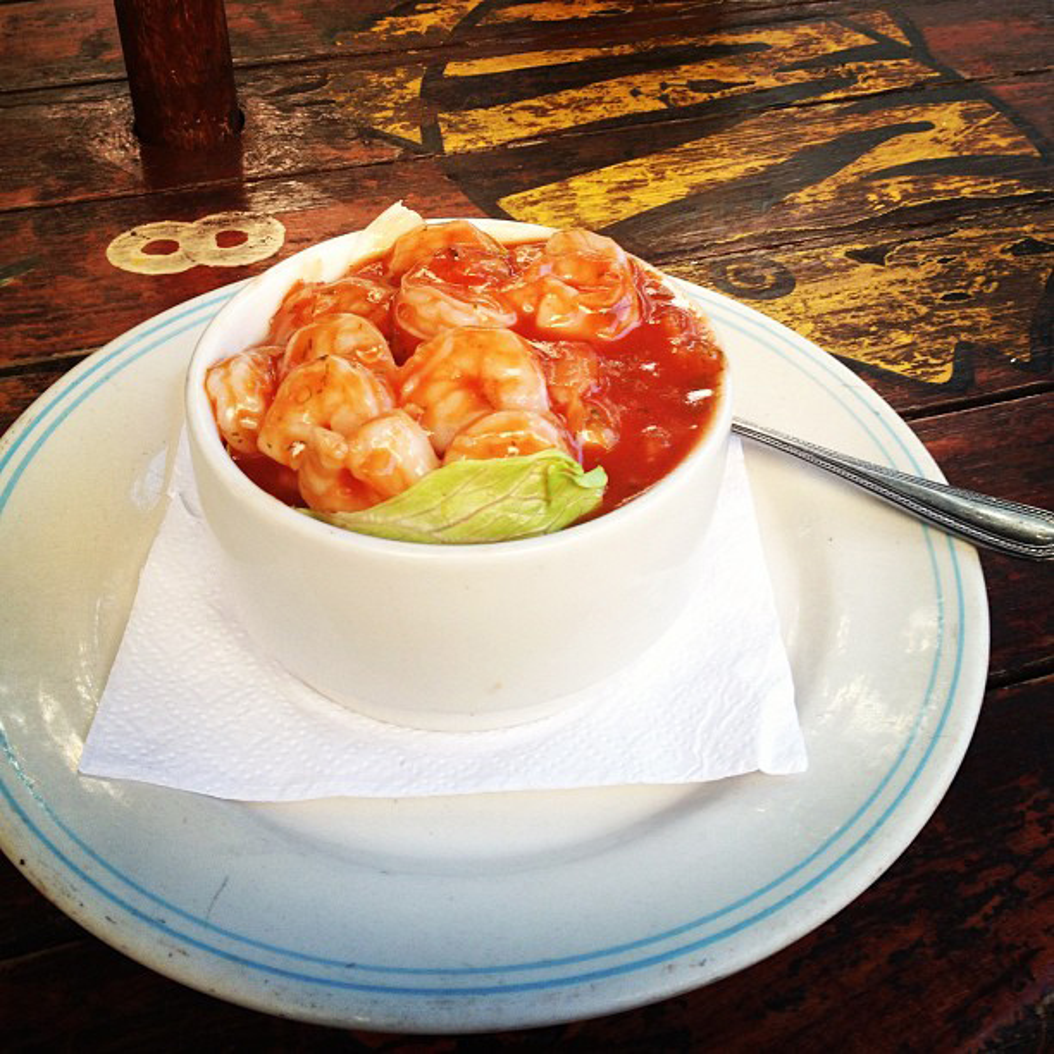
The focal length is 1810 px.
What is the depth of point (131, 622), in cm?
42.6
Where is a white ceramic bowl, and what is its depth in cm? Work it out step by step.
Pixel: (445, 593)
Edges: (197, 479), (657, 634)
Apparent span = √((657 - 197)² + (634 - 479)²) = 485 px
Actual span ≈ 10.5 cm
Depth = focal length · actual span / apparent span = 1810 · 10.5 / 485 = 39.2 cm
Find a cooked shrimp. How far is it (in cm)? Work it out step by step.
Pixel: (471, 379)
Edges: (400, 396), (536, 364)
Apparent span = √((536 - 400)² + (396 - 364)²) = 140 px
Actual span ≈ 3.1 cm
Depth = focal length · actual span / apparent span = 1810 · 3.1 / 140 = 40.1 cm
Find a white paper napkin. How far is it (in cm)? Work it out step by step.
Pixel: (340, 751)
Edges: (102, 700), (789, 689)
Apparent span = √((789 - 102)² + (700 - 689)²) = 687 px
Actual span ≈ 15.6 cm
Depth = focal length · actual span / apparent span = 1810 · 15.6 / 687 = 41.1 cm
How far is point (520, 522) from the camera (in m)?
0.39
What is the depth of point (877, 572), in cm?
44.6
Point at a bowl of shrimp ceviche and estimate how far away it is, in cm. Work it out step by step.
Pixel: (460, 464)
Edges: (202, 484), (724, 438)
Apparent span = √((724 - 202)² + (484 - 438)²) = 524 px
Actual span ≈ 11.7 cm
Depth = focal length · actual span / apparent span = 1810 · 11.7 / 524 = 40.4 cm
